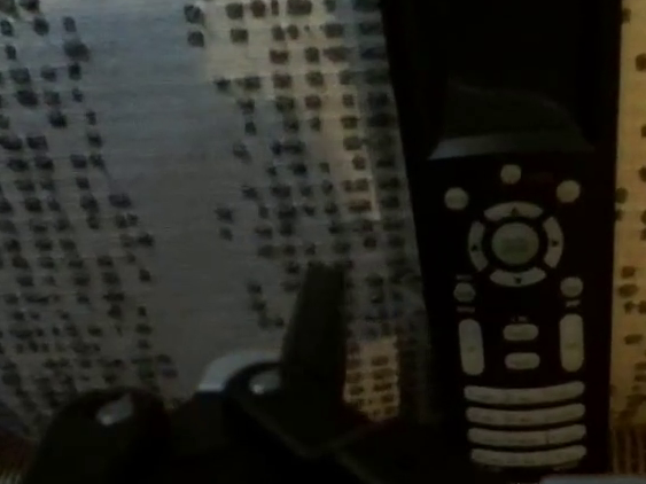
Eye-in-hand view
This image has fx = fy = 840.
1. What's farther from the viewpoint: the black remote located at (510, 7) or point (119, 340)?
The more distant is point (119, 340).
